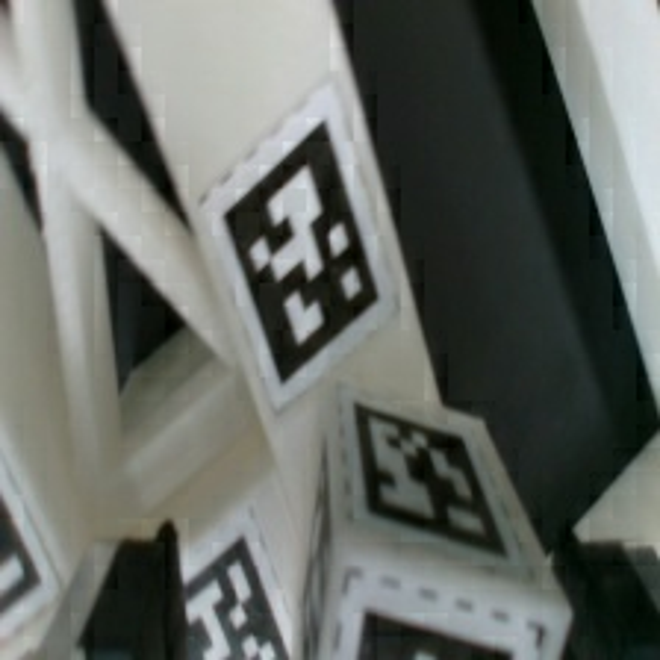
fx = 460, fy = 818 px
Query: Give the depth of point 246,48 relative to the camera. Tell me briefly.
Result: That's 74 mm.
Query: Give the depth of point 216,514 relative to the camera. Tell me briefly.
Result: That's 88 mm.
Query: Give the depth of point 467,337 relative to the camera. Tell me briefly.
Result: That's 193 mm.
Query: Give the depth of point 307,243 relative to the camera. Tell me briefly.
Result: That's 80 mm.
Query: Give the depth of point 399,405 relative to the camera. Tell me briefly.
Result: That's 82 mm.
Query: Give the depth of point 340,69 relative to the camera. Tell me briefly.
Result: That's 75 mm.
